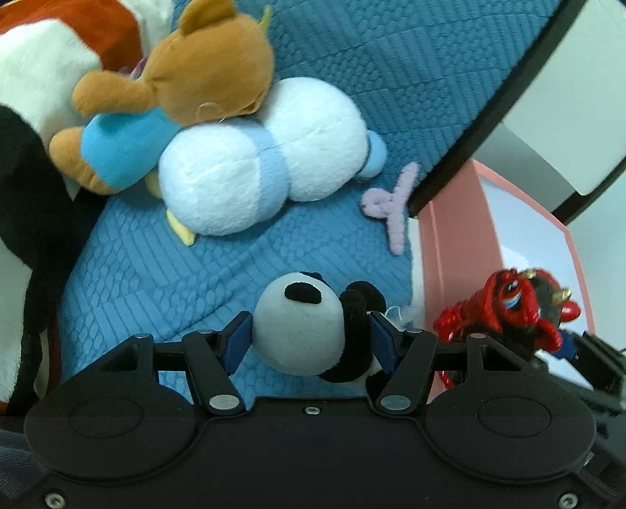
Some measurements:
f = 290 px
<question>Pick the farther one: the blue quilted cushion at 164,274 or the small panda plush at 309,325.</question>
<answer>blue quilted cushion</answer>
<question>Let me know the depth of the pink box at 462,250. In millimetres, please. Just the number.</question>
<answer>315</answer>
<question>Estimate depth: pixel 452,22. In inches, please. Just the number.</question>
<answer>7.4</answer>
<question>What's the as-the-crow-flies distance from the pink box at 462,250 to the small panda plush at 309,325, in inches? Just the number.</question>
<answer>10.1</answer>
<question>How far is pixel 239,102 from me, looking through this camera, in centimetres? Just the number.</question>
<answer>20.8</answer>
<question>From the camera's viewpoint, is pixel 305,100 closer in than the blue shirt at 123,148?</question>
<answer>Nope</answer>
